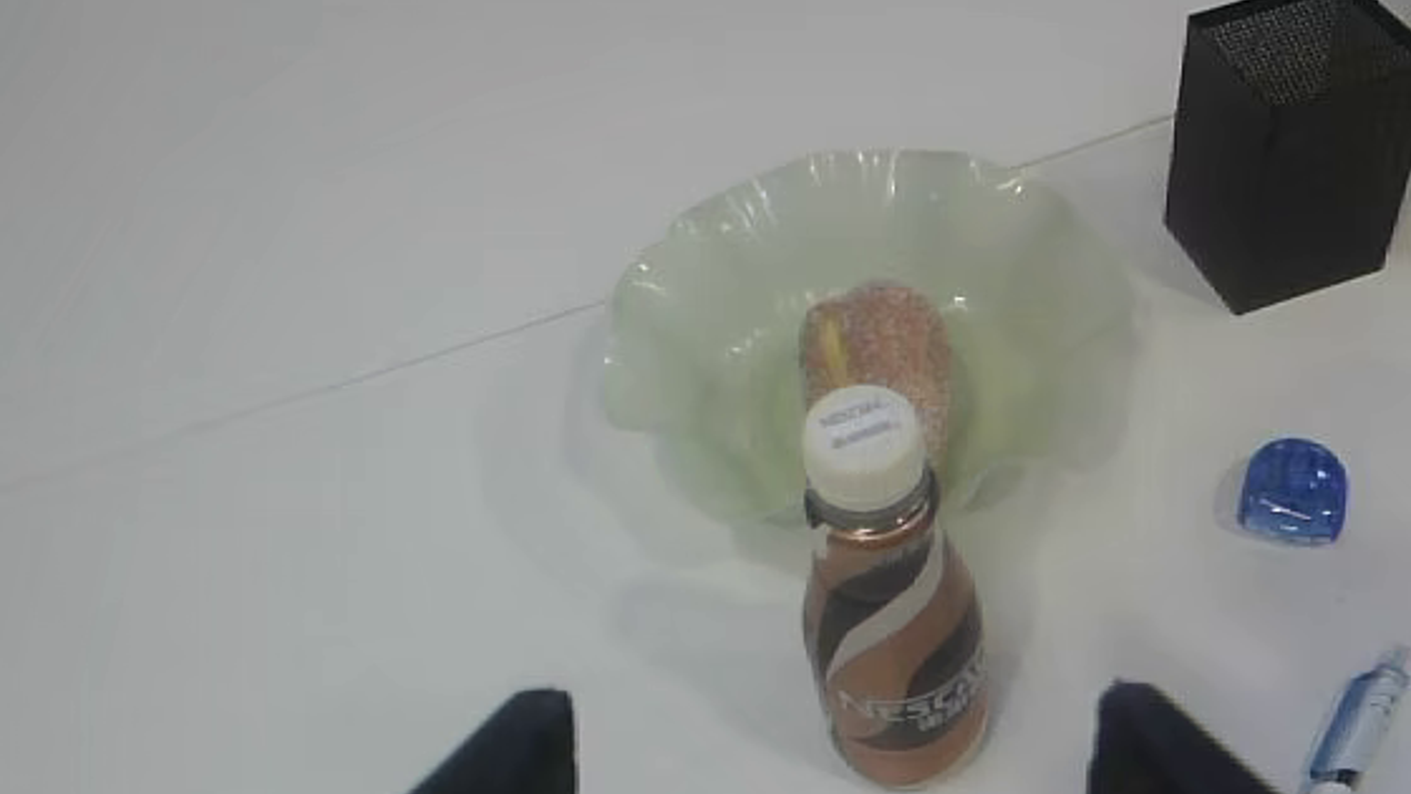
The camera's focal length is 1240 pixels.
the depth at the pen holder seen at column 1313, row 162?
48.8 centimeters
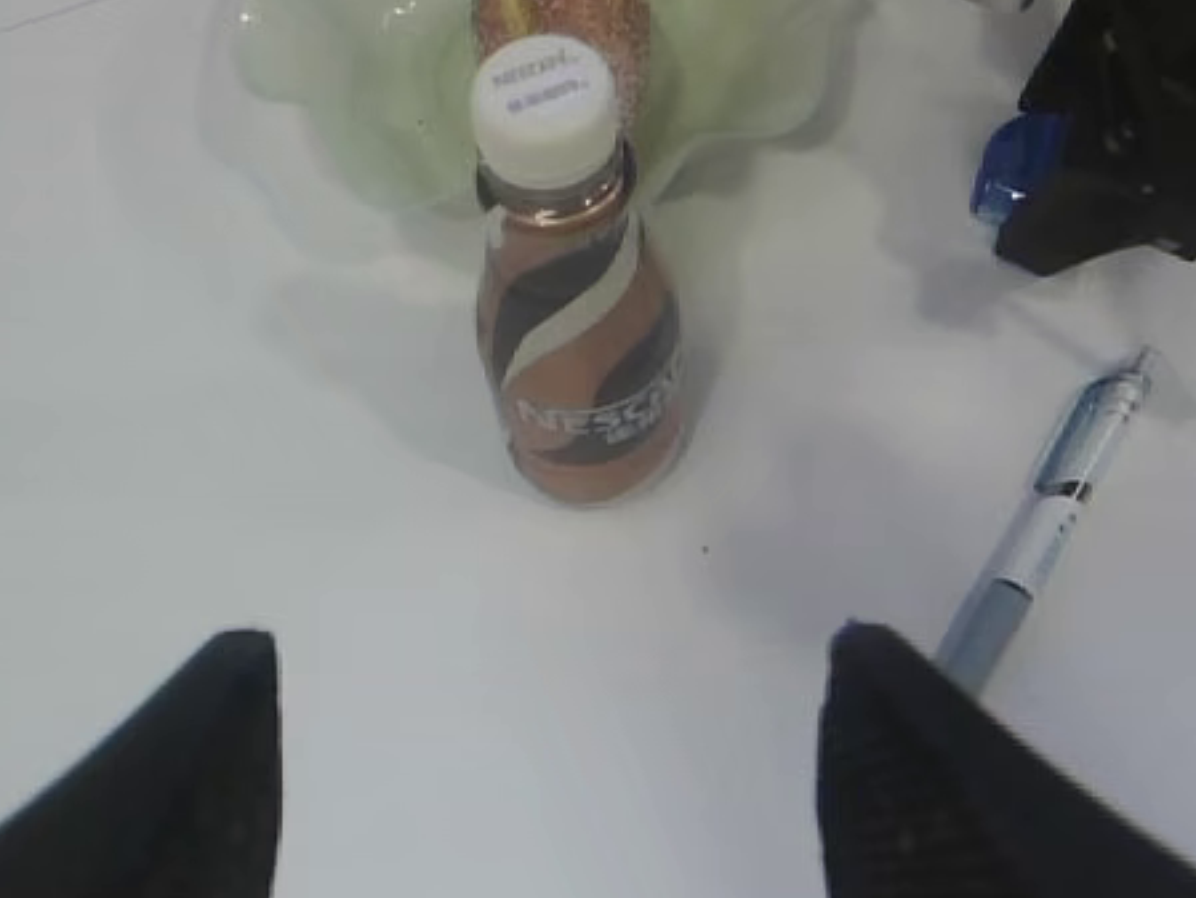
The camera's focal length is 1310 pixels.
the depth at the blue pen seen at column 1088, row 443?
39.0 centimeters
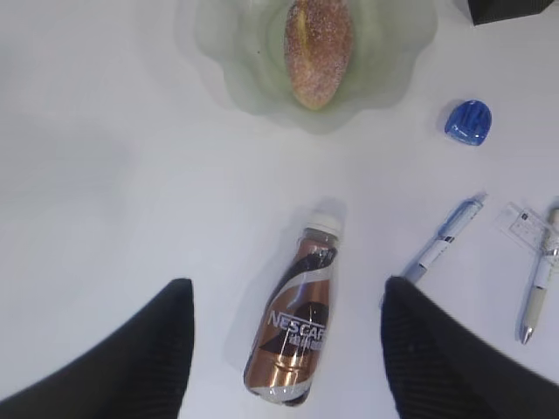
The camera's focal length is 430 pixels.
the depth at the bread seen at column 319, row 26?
37.6 centimeters
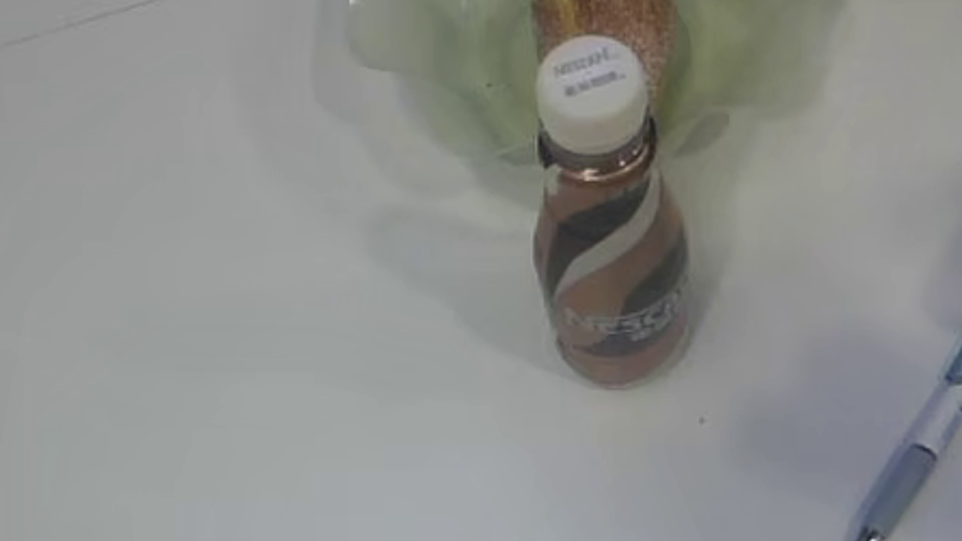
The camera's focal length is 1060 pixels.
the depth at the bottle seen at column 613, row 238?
34.7 centimeters
